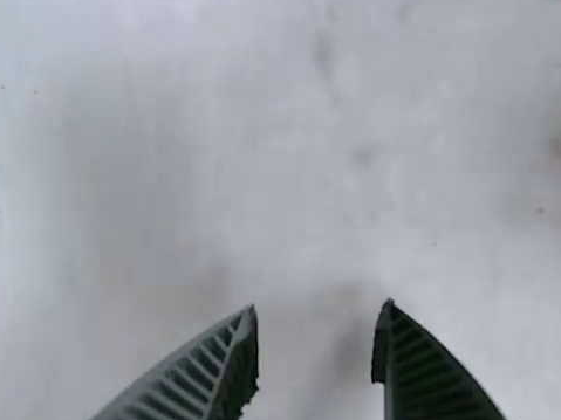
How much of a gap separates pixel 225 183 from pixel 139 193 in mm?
29

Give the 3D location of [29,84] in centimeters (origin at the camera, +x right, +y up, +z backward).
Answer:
(-8.6, 4.3, -18.6)

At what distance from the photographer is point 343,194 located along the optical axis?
153 mm

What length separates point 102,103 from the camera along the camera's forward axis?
0.583 feet

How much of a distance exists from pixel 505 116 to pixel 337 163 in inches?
1.84

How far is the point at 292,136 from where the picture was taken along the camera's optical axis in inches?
6.27

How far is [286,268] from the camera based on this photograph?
0.154m

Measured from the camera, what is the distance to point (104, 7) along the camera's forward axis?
0.595ft

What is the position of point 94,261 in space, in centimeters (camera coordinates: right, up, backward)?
(-6.0, -1.7, -17.1)

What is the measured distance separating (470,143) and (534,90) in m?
0.021

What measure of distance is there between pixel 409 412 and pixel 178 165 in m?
0.110

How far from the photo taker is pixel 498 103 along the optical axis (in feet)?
0.476

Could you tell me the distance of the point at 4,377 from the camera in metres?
0.174

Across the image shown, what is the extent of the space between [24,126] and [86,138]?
2.5 centimetres

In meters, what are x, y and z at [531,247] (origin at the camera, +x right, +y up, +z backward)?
(0.066, -0.010, -0.138)

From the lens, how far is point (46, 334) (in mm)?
172

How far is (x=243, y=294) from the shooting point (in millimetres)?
156

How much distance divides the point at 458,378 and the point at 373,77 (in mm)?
95
